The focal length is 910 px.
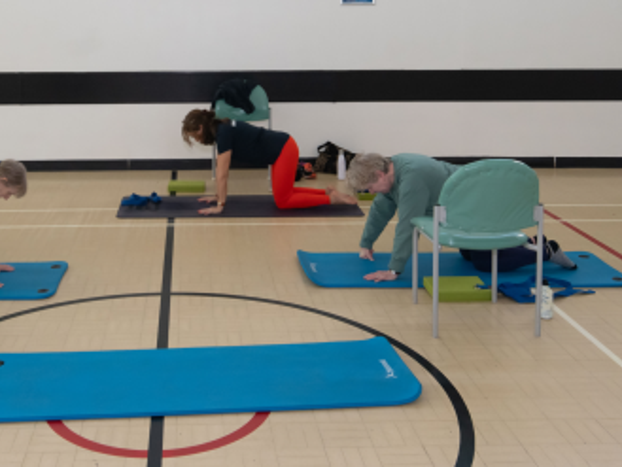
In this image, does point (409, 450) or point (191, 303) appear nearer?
point (409, 450)

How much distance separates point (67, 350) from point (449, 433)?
1.58m

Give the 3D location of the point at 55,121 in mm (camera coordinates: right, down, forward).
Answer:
(-2600, -1139, 9038)

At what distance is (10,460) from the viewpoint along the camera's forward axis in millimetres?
2653

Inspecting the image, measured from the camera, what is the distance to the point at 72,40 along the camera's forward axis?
8851 millimetres

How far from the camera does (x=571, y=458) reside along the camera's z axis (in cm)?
282

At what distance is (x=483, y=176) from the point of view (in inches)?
151

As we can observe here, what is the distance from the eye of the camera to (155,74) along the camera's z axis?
29.7 ft

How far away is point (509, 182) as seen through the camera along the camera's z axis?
12.6ft

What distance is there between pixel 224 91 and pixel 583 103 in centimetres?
376

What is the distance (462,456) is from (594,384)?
33.3 inches

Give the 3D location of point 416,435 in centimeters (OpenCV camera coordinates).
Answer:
(33, 64, 293)

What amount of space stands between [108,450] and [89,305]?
64.6 inches

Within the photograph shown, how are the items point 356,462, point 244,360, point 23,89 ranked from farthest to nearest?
1. point 23,89
2. point 244,360
3. point 356,462

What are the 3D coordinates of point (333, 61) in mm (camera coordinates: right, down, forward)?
(219, -1739, 9249)

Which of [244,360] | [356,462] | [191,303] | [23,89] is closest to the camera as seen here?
[356,462]

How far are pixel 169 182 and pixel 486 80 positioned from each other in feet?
11.5

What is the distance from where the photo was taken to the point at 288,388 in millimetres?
3197

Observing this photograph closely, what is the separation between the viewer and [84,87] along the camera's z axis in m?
8.99

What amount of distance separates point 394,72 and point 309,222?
10.9 ft

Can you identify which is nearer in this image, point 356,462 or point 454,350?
point 356,462

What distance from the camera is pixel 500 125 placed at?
9.62 m

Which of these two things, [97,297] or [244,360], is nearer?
[244,360]
